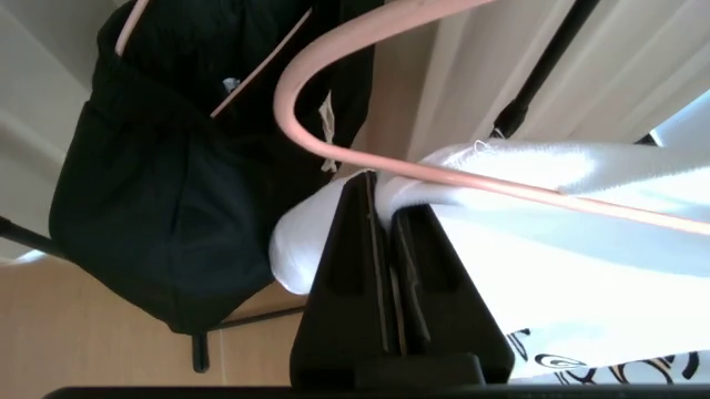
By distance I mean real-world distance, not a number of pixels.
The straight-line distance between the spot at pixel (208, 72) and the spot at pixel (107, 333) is 122.8 cm.
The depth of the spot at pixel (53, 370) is 111.7 cm.
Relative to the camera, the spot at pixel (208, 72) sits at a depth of 29.6 cm.
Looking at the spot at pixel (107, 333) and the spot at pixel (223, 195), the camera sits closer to the spot at pixel (223, 195).
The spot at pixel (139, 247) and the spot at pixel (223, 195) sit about 7.9 cm from each other.
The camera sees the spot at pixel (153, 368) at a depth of 111.8 cm.
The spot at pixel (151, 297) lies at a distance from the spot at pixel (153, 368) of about 98.2 cm.
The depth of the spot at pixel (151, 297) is 34.7 cm.
